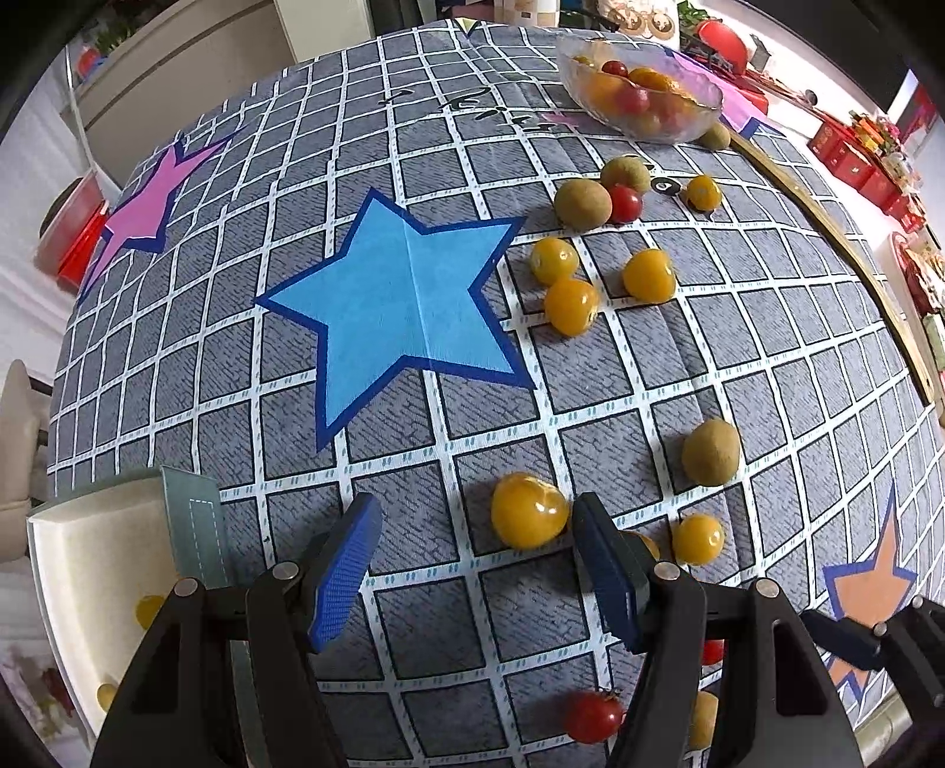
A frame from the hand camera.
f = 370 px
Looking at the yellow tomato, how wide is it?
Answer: 1.0 inches
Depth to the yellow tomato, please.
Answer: 4.1 inches
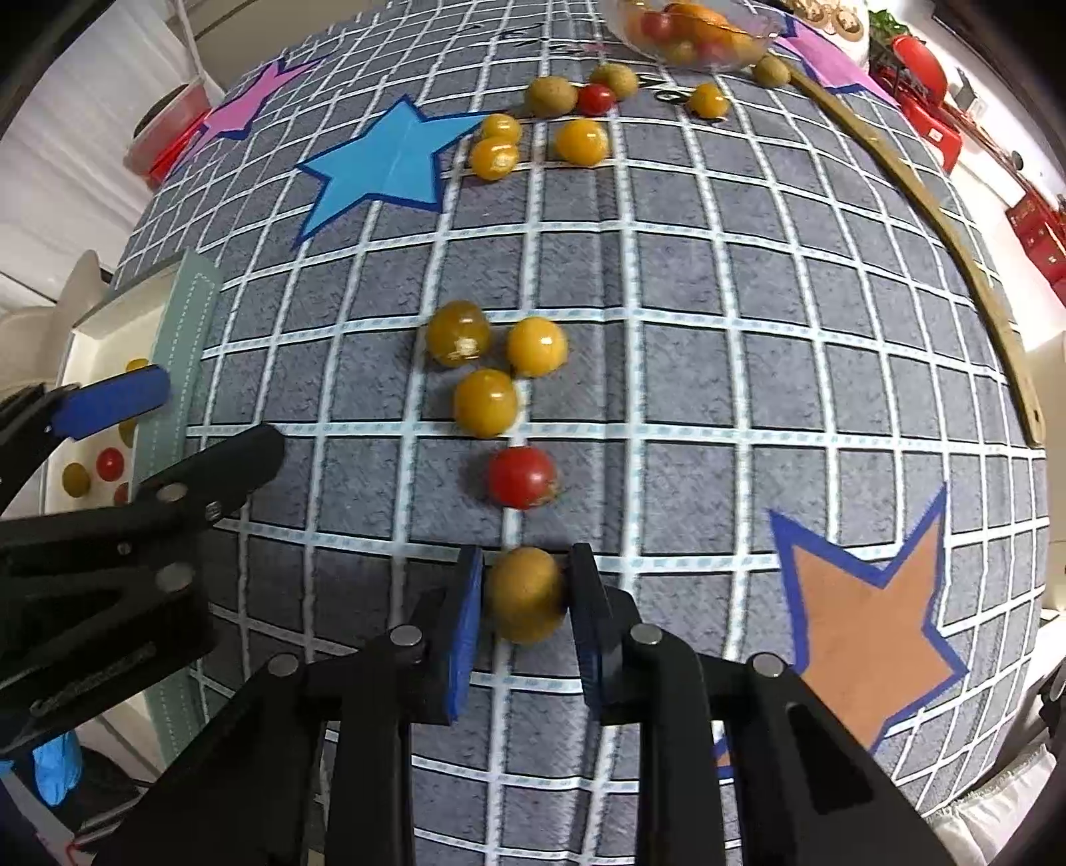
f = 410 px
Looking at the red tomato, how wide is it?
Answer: 0.8 inches
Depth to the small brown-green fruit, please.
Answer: 4.1 inches
